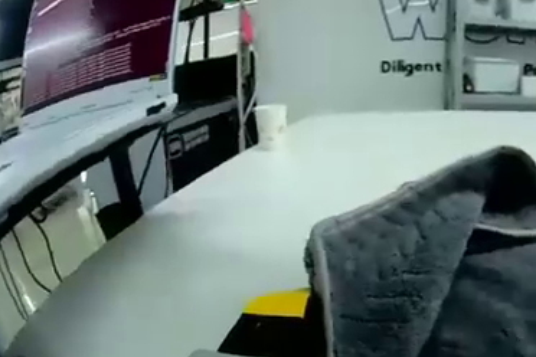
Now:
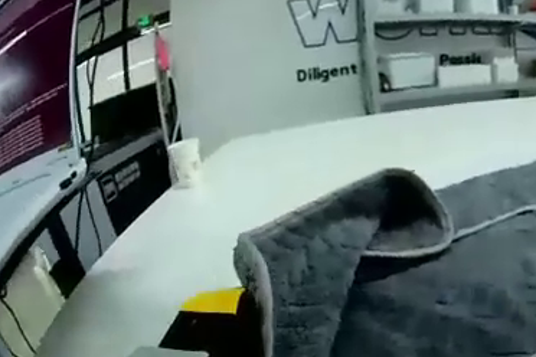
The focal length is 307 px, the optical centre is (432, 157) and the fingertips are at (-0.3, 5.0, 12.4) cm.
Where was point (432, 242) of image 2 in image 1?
out of view
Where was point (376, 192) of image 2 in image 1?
[484, 171]
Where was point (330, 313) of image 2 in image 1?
[442, 281]
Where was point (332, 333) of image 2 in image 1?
[439, 301]
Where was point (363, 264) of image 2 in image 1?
[474, 236]
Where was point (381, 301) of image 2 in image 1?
[485, 273]
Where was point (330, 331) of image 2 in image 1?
[438, 300]
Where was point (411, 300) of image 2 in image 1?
[516, 275]
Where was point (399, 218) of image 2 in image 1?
[504, 203]
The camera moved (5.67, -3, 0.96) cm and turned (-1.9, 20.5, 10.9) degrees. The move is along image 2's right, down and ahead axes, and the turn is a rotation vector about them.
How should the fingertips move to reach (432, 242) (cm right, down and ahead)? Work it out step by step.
In image 1: out of view, so can't triangulate
Depth by eye ≈ 25.5 cm
Right of the camera = (x − centre x) × depth ÷ focal length = (432 − 432) × 25.5 ÷ 307 = 0.0 cm
Down from the camera = (y − centre y) × depth ÷ focal length = (242 − 157) × 25.5 ÷ 307 = 7.1 cm
Offset = (right, down, depth) − fingertips = (0.0, 7.1, 25.5) − (-0.3, 5.0, 12.4) = (0.3, 2.1, 13.1) cm
Between the fingers? no
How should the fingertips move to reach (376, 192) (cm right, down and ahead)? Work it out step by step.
In image 1: (484, 171)
Lens distortion: too large to triangulate
Depth by eye ≈ 25.2 cm
Right of the camera = (x − centre x) × depth ÷ focal length = (376 − 432) × 25.2 ÷ 307 = -4.6 cm
Down from the camera = (y − centre y) × depth ÷ focal length = (192 − 157) × 25.2 ÷ 307 = 2.9 cm
Offset = (right, down, depth) − fingertips = (-4.6, 2.9, 25.2) − (-0.3, 5.0, 12.4) = (-4.3, -2.1, 12.8) cm
Between the fingers? no
